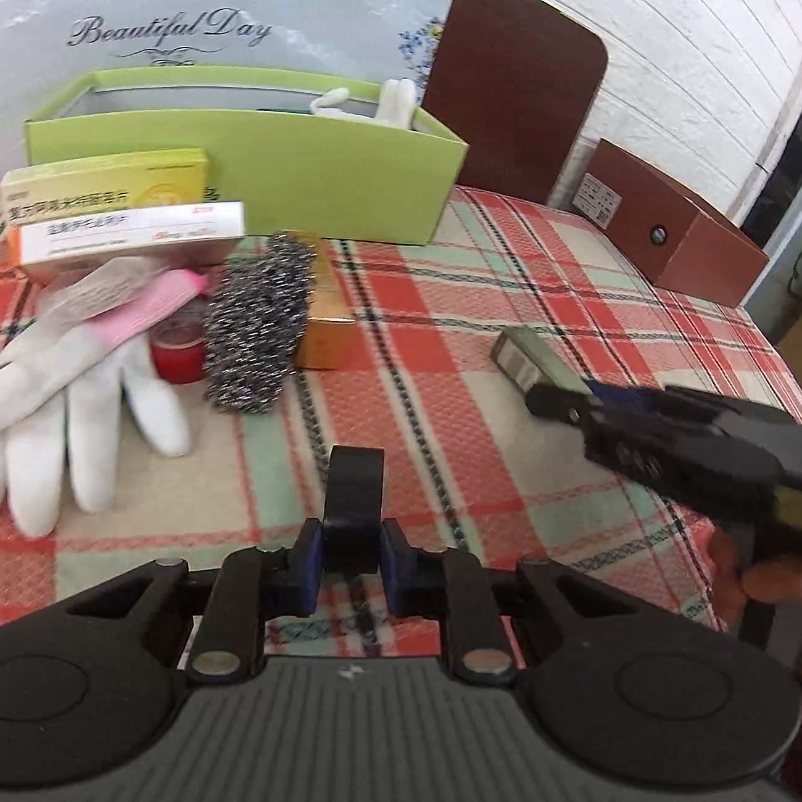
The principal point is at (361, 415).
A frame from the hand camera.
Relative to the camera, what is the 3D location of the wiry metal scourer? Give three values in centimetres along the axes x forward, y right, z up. [17.9, -3.7, 4.5]
